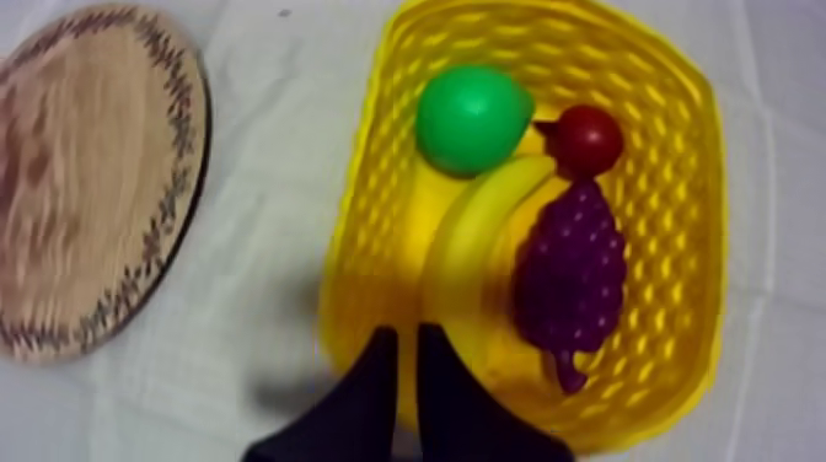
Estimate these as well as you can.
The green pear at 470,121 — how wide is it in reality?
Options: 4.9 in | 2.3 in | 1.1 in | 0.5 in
2.3 in
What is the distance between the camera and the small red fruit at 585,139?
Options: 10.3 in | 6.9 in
10.3 in
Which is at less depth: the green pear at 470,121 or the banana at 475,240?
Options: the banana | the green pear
the green pear
